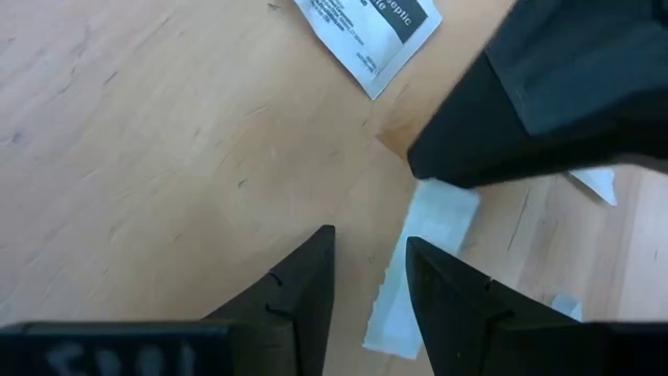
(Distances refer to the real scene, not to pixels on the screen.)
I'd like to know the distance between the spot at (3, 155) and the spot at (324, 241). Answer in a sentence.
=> Measured point to point, the spot at (3, 155) and the spot at (324, 241) are 86 mm apart.
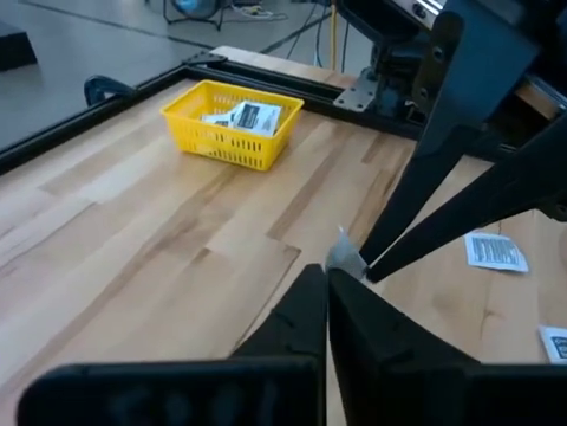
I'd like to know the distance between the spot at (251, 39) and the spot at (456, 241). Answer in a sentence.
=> Measured point to point, the spot at (251, 39) and the spot at (456, 241) are 3295 mm apart.
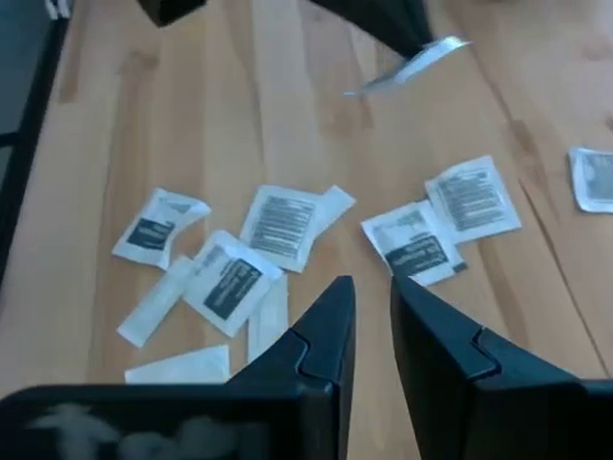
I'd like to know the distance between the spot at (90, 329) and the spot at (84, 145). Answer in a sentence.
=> Measured point to point, the spot at (90, 329) and the spot at (84, 145) are 159 mm apart.
